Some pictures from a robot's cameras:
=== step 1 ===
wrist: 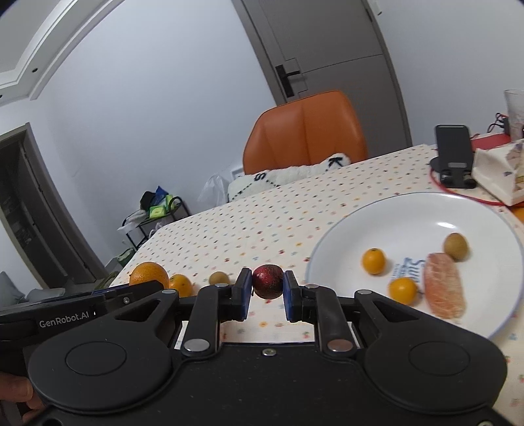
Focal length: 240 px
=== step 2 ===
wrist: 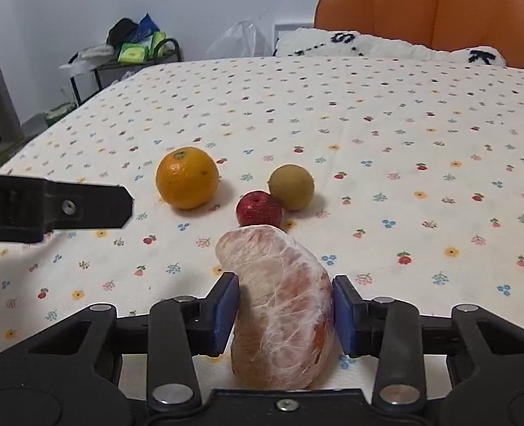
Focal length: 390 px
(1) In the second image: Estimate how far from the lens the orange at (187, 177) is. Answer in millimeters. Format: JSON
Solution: {"result_mm": 221}
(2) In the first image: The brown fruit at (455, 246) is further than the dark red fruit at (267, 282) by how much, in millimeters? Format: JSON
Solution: {"result_mm": 49}
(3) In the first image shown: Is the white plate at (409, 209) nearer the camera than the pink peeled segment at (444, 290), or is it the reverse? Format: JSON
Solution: {"result": "pink peeled segment"}
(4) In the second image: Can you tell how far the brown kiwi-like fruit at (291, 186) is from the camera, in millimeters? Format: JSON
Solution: {"result_mm": 209}
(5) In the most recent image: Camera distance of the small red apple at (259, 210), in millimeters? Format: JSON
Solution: {"result_mm": 201}
